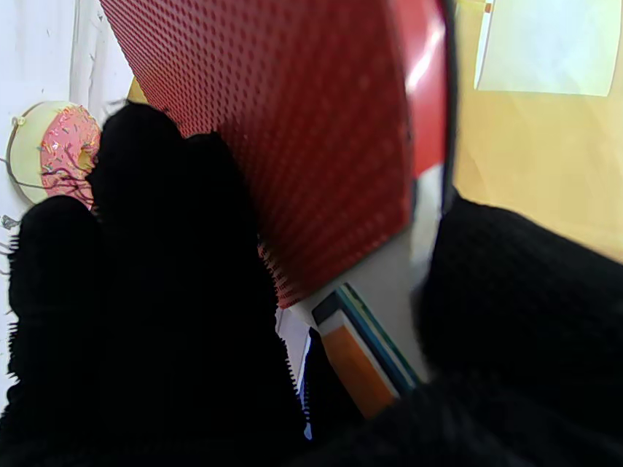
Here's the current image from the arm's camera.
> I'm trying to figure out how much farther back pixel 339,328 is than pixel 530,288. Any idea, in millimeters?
I'd say 28 mm.
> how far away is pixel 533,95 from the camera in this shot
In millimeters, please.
About 534 mm.
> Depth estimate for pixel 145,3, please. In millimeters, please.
Around 106 mm.
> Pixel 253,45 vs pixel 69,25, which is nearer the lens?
Closer: pixel 253,45
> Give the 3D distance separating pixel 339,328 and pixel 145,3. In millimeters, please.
Somewhere around 102 mm.
